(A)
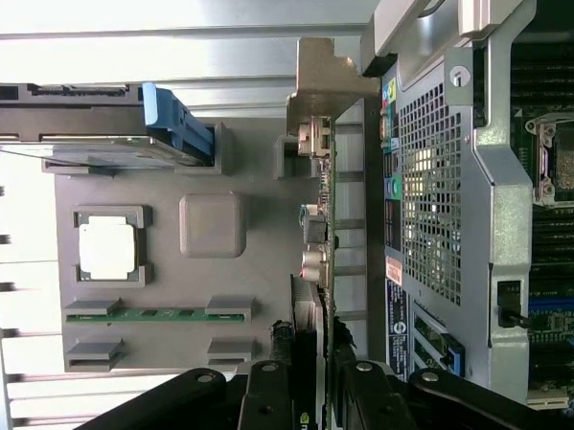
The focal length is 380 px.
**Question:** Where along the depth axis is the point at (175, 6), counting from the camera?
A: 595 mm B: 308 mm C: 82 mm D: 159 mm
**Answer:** B

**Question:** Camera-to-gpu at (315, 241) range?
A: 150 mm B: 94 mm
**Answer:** A

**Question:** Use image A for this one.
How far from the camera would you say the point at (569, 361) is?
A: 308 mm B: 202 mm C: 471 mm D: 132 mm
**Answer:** A

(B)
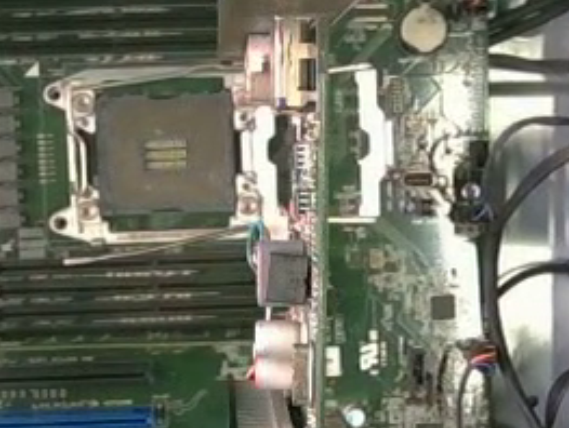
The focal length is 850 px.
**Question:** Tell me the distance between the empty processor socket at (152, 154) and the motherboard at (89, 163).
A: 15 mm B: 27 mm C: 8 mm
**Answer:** B

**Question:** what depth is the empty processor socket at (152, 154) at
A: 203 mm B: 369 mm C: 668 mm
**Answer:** B

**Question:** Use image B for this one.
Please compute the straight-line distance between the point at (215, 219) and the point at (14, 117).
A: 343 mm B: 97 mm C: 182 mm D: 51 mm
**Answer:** B

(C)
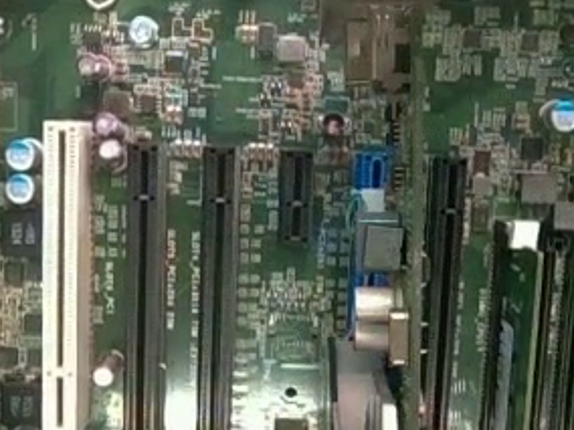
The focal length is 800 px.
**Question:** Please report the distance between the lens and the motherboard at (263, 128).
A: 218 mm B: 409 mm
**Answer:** A

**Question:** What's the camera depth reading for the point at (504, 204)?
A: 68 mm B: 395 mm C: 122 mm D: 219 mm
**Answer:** D

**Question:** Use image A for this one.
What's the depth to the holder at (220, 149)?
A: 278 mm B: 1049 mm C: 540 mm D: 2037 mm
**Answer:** A

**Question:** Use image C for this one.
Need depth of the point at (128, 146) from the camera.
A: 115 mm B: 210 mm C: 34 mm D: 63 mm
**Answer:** B

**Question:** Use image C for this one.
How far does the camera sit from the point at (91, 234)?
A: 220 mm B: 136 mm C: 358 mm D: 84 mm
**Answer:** A

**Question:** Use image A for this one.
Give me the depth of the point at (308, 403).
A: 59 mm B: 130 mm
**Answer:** B

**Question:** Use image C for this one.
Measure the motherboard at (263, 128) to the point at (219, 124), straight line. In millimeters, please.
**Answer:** 12 mm

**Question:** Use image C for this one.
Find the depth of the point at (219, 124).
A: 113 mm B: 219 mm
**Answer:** B

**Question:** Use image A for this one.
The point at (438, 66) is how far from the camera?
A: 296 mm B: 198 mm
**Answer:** B

